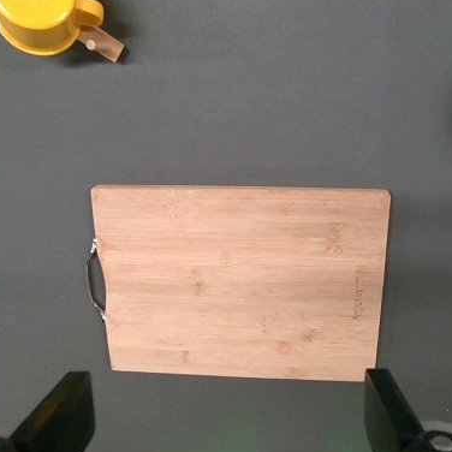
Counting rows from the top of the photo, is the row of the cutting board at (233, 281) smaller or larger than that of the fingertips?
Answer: Smaller.
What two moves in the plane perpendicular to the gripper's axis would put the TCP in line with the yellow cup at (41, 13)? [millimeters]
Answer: 169 mm left; 215 mm up.
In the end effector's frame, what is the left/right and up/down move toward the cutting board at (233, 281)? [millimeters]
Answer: 20 mm left; 38 mm down.
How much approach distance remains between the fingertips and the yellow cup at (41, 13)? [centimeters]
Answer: ~23.5 cm.
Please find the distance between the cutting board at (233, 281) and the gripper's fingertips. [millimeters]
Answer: ~377 mm.
